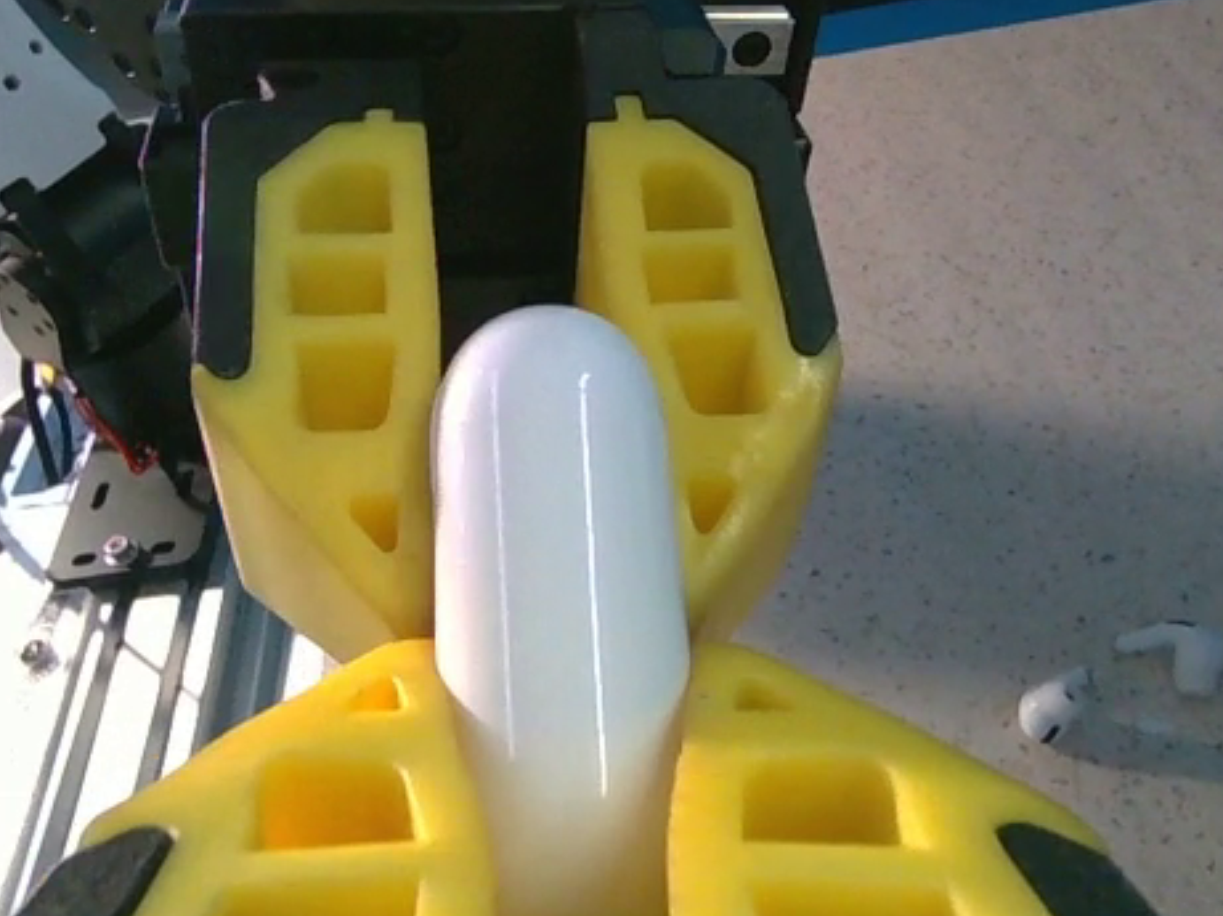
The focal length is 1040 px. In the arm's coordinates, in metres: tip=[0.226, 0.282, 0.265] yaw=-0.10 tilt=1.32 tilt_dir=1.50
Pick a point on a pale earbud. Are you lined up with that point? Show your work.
Pale earbud: pixel (1203, 651)
Spot straight below the gripper: (581, 710)
Offset right in the image ≈ 0.174 m
Offset up in the image ≈ 0.134 m
Image right, in the arm's axes = (cos(yaw), sin(yaw)) = (cos(-0.10), sin(-0.10)) = (0.995, -0.100)
Image up, in the arm's axes = (-sin(yaw), cos(yaw)) = (0.100, 0.995)
Move = offset right * image right + offset up * image up = 0.174 * (0.995, -0.100) + 0.134 * (0.100, 0.995) = (0.187, 0.116) m
Target = tip + move = (0.226, 0.282) + (0.187, 0.116) = (0.413, 0.398) m
Distance to move = sqrt(0.187^2 + 0.116^2) = 0.220 m
Lined up (within 0.02 m)? 0.220 >= 0.02, so no
